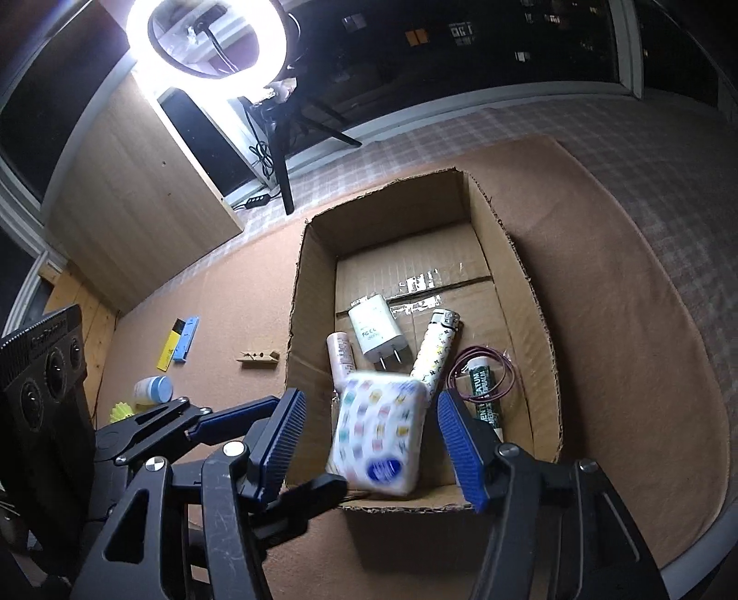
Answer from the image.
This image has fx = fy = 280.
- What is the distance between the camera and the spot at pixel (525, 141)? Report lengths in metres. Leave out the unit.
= 0.306
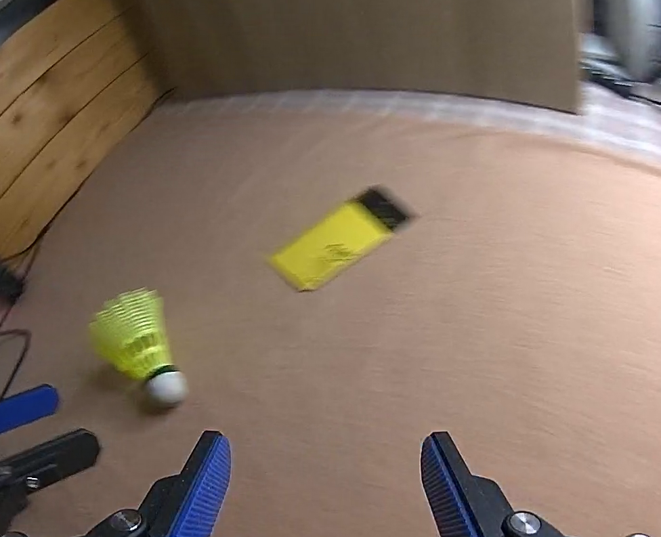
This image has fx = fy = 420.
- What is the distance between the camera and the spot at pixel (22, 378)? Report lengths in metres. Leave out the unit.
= 0.346
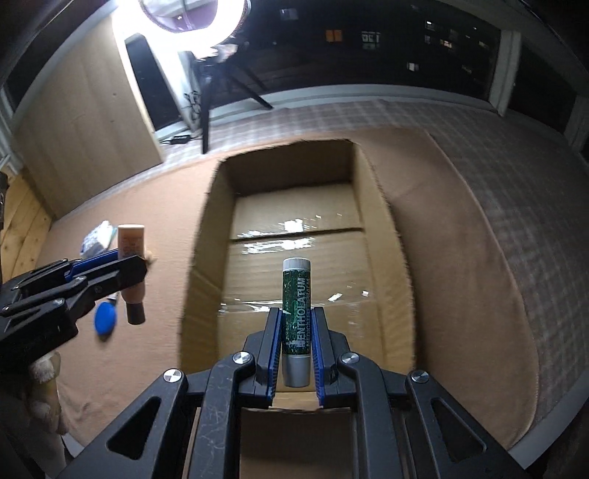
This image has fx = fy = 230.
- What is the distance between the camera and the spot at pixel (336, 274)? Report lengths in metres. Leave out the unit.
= 0.225
